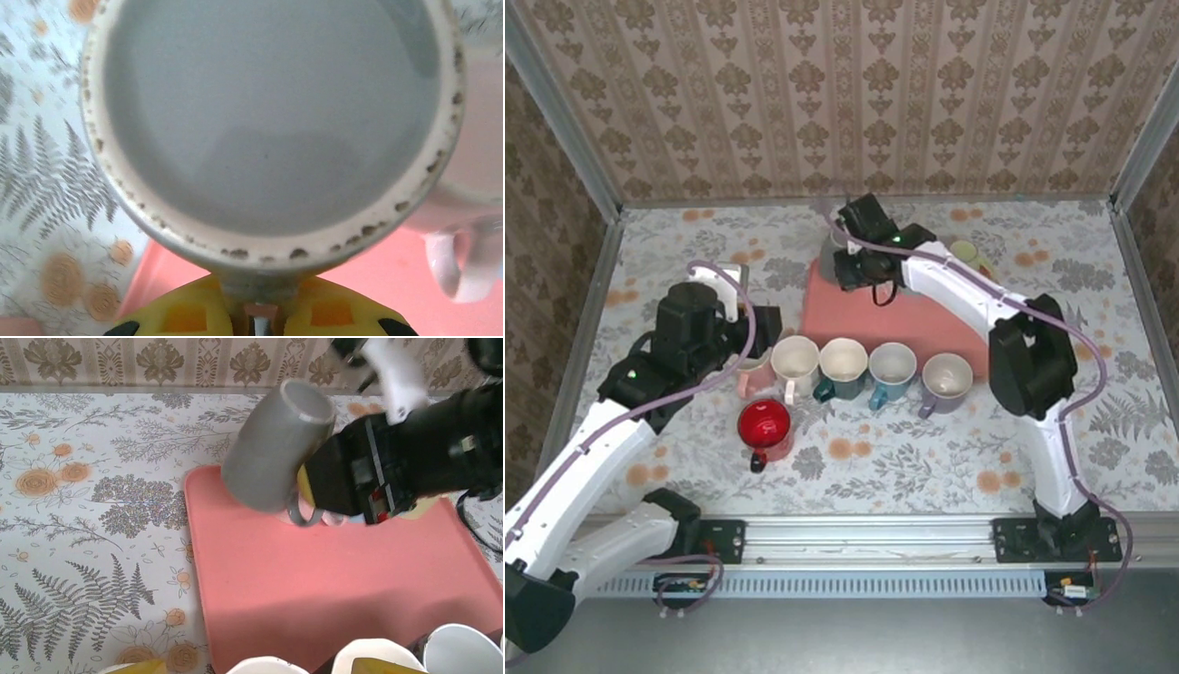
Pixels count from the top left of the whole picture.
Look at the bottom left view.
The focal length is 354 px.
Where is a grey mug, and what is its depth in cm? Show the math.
Pixel: (277, 446)
Opposite edges: (267, 512), (288, 379)
Size in pixels = √((288 − 267)² + (512 − 379)²) = 135 px
Physical size ≈ 11.7 cm
Distance = focal length × physical size ÷ size in pixels = 354 × 11.7 ÷ 135 = 30.7 cm
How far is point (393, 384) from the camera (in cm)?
21.8
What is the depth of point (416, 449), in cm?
21.1
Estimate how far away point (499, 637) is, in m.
0.315
